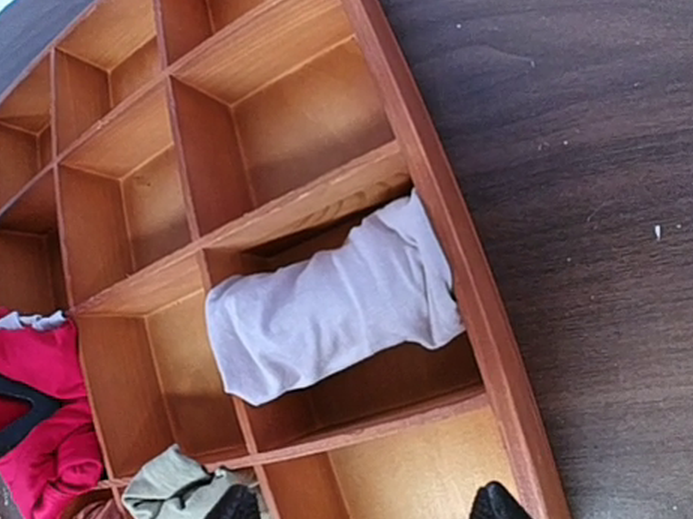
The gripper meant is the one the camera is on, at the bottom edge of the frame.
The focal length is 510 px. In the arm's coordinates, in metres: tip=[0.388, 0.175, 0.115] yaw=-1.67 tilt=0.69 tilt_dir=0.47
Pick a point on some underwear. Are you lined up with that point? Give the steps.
Underwear: at (42, 354)
Where the gripper would land if lowered vertically: (471, 416)
Offset right in the picture: about -0.186 m
Offset up in the picture: about 0.020 m
Picture right, in the arm's axes = (cos(yaw), sin(yaw)) = (cos(-1.67), sin(-1.67)) = (-0.099, -0.995)
Picture up, in the arm's axes = (-sin(yaw), cos(yaw)) = (0.995, -0.099)
Move = offset right * picture right + offset up * picture up = -0.186 * (-0.099, -0.995) + 0.020 * (0.995, -0.099) = (0.038, 0.183) m
Goal = tip + move = (0.388, 0.175) + (0.038, 0.183) = (0.426, 0.358) m
Length of the move = sqrt(0.038^2 + 0.183^2) = 0.187 m
Lined up (within 0.02 m)? 0.187 >= 0.02, so no
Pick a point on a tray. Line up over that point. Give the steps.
Tray: at (393, 105)
Where the gripper would land if lowered vertically: (471, 416)
Offset right in the picture: about -0.011 m
Offset up in the picture: about 0.106 m
Picture right, in the arm's axes = (cos(yaw), sin(yaw)) = (cos(-1.67), sin(-1.67)) = (-0.099, -0.995)
Picture up, in the arm's axes = (-sin(yaw), cos(yaw)) = (0.995, -0.099)
Move = offset right * picture right + offset up * picture up = -0.011 * (-0.099, -0.995) + 0.106 * (0.995, -0.099) = (0.107, 0.000) m
Goal = tip + move = (0.388, 0.175) + (0.107, 0.000) = (0.495, 0.175) m
Length of the move = sqrt(0.107^2 + 0.000^2) = 0.107 m
Lined up to begin with (within 0.02 m)? 0.107 >= 0.02, so no
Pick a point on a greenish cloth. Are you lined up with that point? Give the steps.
Greenish cloth: at (177, 495)
Where the gripper would land if lowered vertically: (471, 416)
Offset right in the picture: about -0.101 m
Offset up in the picture: about -0.030 m
Picture right, in the arm's axes = (cos(yaw), sin(yaw)) = (cos(-1.67), sin(-1.67)) = (-0.099, -0.995)
Picture up, in the arm's axes = (-sin(yaw), cos(yaw)) = (0.995, -0.099)
Move = offset right * picture right + offset up * picture up = -0.101 * (-0.099, -0.995) + (-0.030) * (0.995, -0.099) = (-0.020, 0.103) m
Goal = tip + move = (0.388, 0.175) + (-0.020, 0.103) = (0.368, 0.278) m
Length of the move = sqrt((-0.020)^2 + 0.103^2) = 0.105 m
Lined up (within 0.02 m)? 0.105 >= 0.02, so no
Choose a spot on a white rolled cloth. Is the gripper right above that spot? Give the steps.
White rolled cloth: at (327, 308)
Where the gripper would land if lowered vertically: (471, 416)
Offset right in the picture: about -0.036 m
Offset up in the picture: about 0.043 m
Picture right, in the arm's axes = (cos(yaw), sin(yaw)) = (cos(-1.67), sin(-1.67)) = (-0.099, -0.995)
Picture up, in the arm's axes = (-sin(yaw), cos(yaw)) = (0.995, -0.099)
Move = offset right * picture right + offset up * picture up = -0.036 * (-0.099, -0.995) + 0.043 * (0.995, -0.099) = (0.046, 0.032) m
Goal = tip + move = (0.388, 0.175) + (0.046, 0.032) = (0.434, 0.207) m
Length of the move = sqrt(0.046^2 + 0.032^2) = 0.056 m
Lined up (within 0.02 m)? 0.056 >= 0.02, so no
